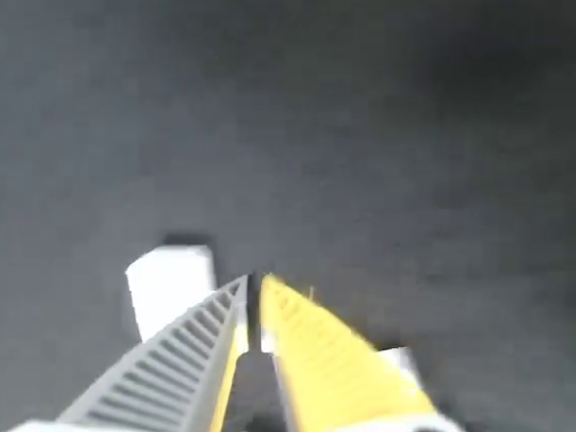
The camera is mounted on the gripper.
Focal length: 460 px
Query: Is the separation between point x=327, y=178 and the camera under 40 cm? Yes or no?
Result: yes
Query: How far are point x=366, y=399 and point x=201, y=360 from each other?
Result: 3.4 cm
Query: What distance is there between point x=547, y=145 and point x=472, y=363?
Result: 9.8 cm
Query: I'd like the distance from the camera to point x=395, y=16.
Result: 18.0 cm
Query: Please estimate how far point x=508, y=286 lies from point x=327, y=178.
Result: 8.7 cm
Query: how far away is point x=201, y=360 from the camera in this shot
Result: 9.5 cm
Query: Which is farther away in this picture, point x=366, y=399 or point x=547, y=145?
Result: point x=547, y=145
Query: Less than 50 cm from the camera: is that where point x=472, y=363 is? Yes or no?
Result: yes
